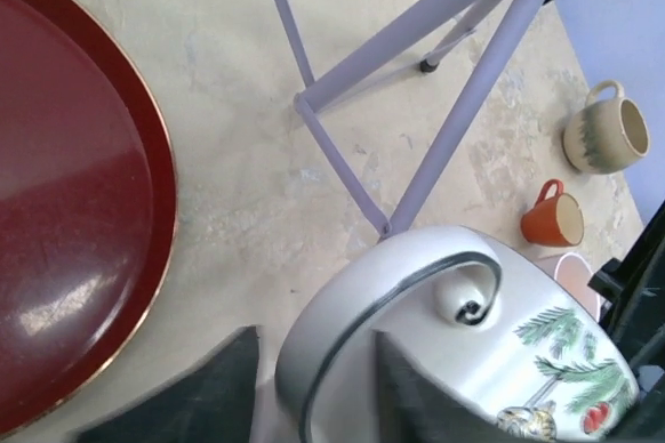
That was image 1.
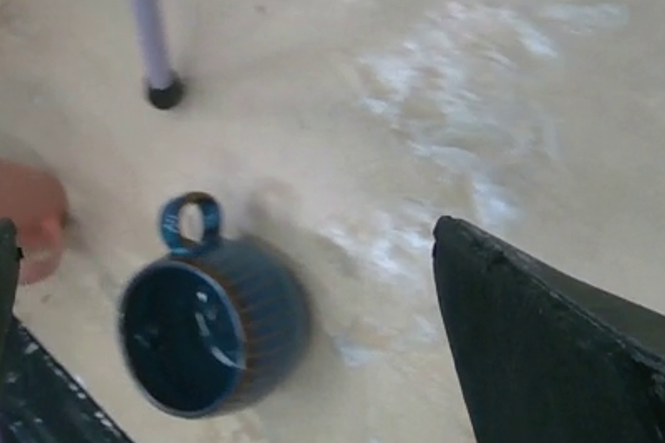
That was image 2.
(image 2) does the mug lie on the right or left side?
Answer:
Left.
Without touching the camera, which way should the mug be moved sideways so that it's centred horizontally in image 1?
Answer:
Left.
